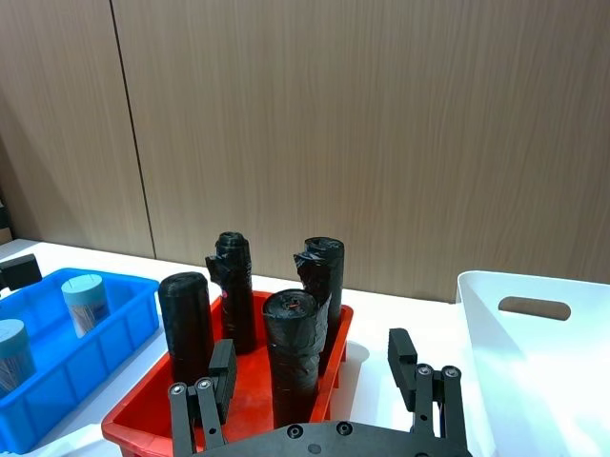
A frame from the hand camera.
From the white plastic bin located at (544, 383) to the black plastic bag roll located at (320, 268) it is 30.2 centimeters.
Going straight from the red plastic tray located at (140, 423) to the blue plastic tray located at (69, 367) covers 11.4 centimeters.
